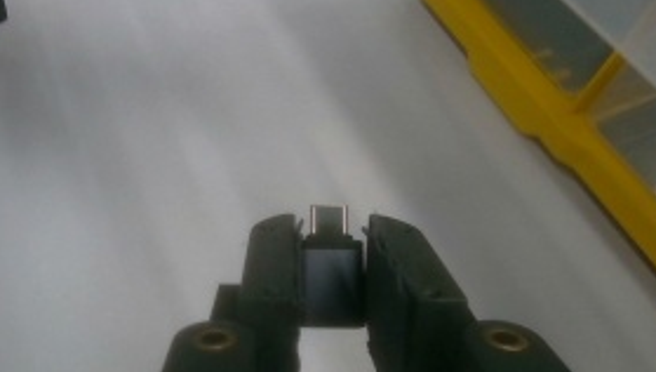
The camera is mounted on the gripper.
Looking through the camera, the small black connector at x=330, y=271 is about 90 mm away.
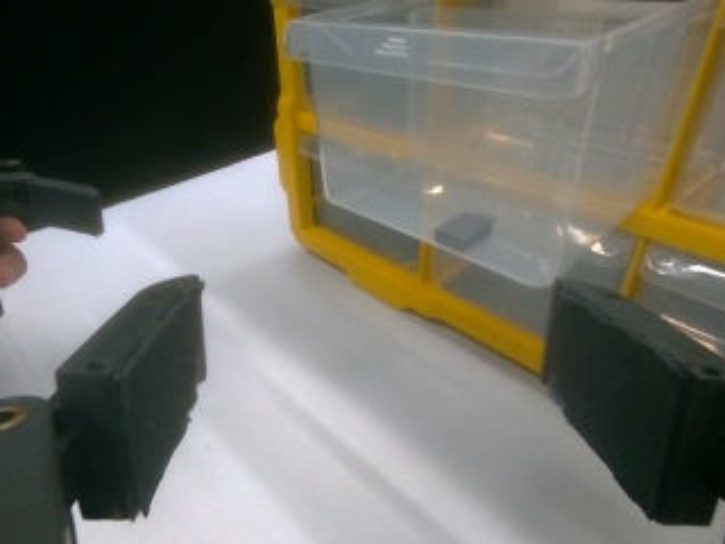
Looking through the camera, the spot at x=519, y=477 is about 247 mm away.
